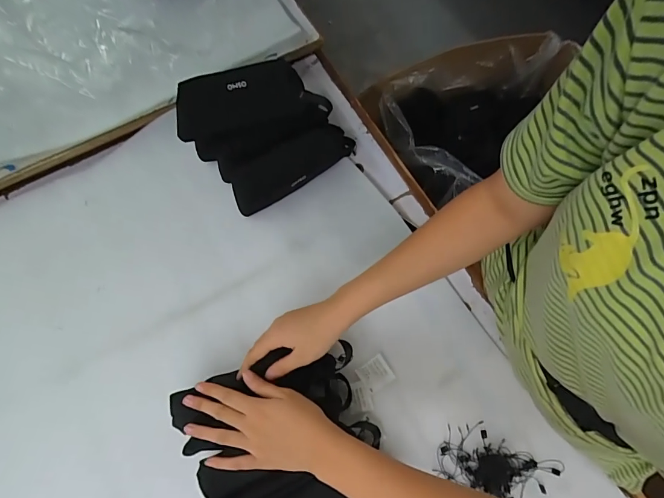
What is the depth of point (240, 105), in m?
0.516
